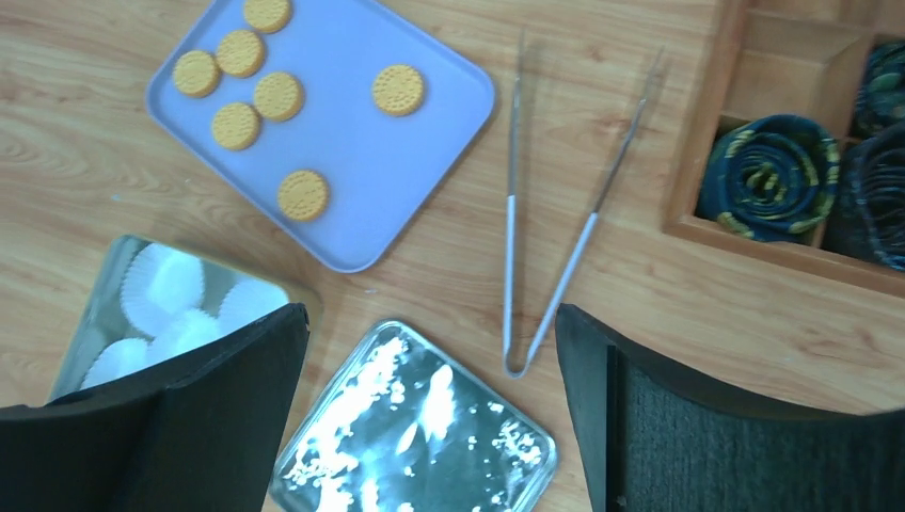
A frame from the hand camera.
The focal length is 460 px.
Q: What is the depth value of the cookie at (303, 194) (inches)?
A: Approximately 16.4 in
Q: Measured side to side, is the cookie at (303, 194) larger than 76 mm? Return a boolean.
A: False
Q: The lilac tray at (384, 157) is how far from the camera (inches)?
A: Approximately 16.5 in
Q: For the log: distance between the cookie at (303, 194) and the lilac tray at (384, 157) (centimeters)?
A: Approximately 8.1 cm
